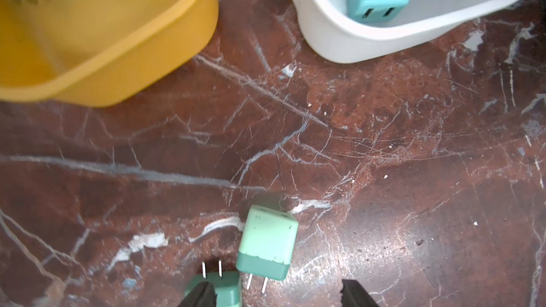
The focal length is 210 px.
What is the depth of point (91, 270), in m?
0.180
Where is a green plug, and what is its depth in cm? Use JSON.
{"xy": [271, 226], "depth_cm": 16.2}
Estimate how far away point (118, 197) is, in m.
0.180
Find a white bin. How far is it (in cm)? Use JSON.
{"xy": [444, 3], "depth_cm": 18.5}
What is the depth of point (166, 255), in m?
0.184
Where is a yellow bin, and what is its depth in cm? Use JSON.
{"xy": [80, 47], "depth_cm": 17.1}
